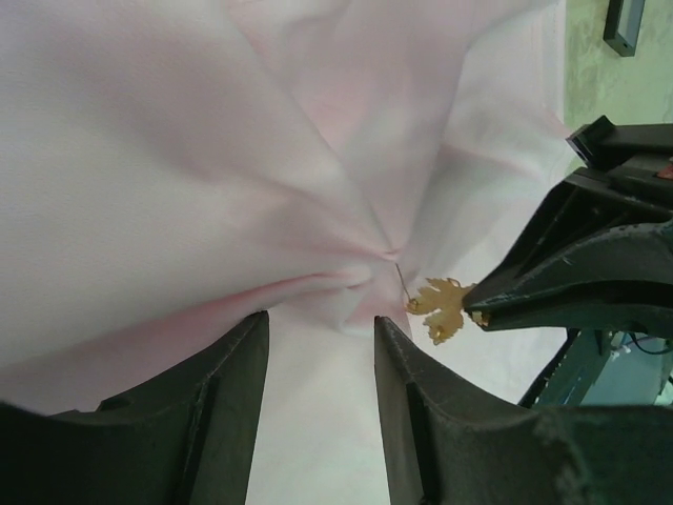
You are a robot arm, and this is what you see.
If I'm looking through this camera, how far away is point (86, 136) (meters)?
0.118

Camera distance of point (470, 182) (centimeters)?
26.7

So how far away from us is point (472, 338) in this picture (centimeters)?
31.0

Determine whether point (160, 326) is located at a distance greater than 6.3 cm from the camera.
Yes

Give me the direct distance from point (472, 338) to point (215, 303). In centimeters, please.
21.7

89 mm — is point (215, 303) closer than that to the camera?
No

